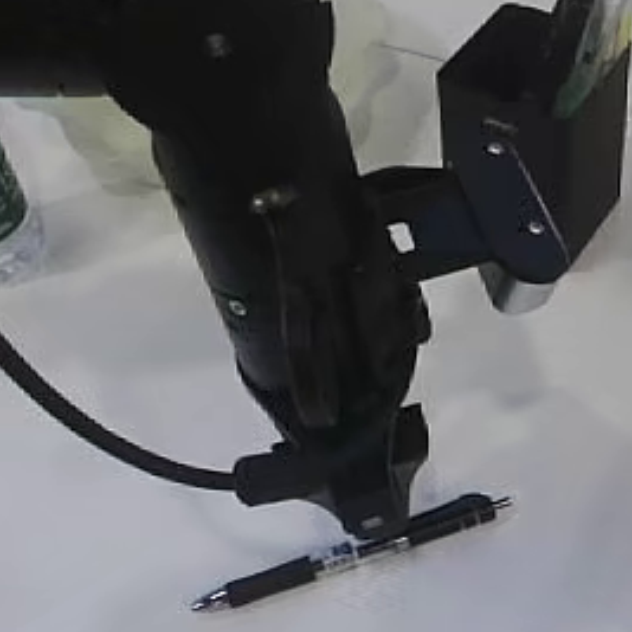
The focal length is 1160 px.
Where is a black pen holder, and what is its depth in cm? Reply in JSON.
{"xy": [571, 155], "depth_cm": 56.4}
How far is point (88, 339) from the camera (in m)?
0.61
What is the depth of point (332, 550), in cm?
51.4
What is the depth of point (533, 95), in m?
0.55
